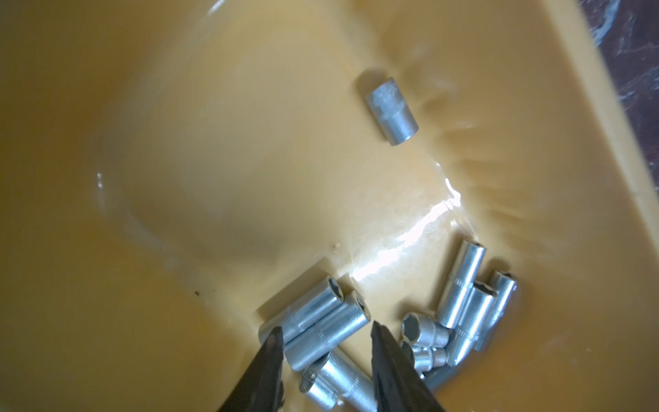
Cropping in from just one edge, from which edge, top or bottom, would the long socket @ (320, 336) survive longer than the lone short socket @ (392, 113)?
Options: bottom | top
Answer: top
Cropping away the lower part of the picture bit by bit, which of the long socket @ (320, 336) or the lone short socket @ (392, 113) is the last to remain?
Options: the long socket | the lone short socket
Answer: the lone short socket
